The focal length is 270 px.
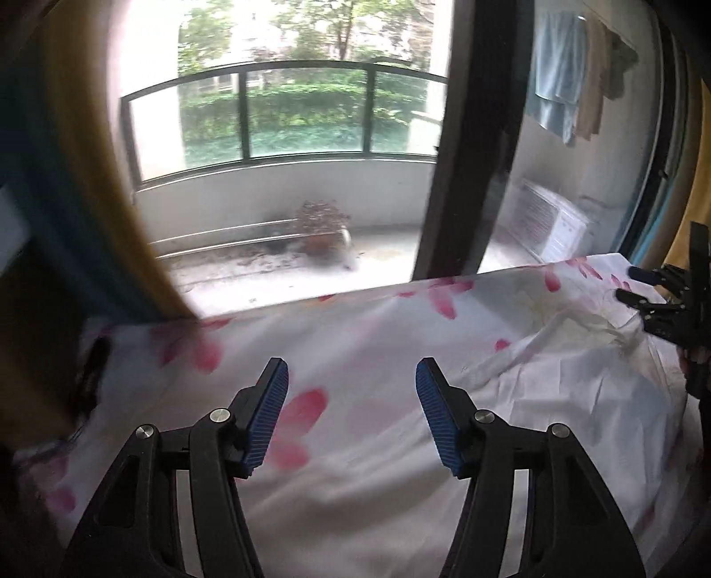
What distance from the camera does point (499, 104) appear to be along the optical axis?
0.699 feet

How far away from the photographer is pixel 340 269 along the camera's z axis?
58.92 inches

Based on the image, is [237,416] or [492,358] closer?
[237,416]

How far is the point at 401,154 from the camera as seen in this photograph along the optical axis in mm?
1643

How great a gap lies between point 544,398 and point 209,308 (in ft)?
4.461

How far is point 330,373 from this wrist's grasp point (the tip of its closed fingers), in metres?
0.094

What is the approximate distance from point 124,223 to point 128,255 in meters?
0.029

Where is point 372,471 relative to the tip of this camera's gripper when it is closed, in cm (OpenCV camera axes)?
(1.3, 8.8, 2.7)

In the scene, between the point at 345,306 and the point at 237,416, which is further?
the point at 345,306

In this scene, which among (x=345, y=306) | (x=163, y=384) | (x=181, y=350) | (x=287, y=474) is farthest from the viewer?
(x=345, y=306)

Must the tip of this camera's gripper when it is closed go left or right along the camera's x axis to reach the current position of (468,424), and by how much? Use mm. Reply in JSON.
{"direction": "right", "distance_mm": 36}

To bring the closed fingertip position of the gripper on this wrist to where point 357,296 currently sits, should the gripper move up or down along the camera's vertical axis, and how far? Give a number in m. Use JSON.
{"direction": "up", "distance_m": 0.030}

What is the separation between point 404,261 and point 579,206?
1452mm

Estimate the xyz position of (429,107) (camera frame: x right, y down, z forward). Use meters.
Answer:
(0.501, -1.205, 1.464)

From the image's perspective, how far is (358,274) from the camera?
1.483m

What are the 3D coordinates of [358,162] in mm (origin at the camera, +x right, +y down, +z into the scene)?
(34, -767, 1512)

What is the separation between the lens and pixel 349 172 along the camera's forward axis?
1536 millimetres

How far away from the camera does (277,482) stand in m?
0.146

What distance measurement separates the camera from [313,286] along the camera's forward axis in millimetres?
1392

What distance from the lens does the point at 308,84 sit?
1197mm

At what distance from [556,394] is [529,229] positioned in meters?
2.049

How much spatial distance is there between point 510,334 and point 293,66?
1582mm

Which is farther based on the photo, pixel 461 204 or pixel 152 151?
pixel 152 151

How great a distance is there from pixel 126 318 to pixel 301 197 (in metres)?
1.468

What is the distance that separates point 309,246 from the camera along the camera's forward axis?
151.5cm

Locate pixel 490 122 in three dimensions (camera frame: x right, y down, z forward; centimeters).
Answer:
(14.8, -18.1, 22.7)

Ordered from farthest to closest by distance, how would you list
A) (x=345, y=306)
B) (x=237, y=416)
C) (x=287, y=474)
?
(x=345, y=306) > (x=287, y=474) > (x=237, y=416)
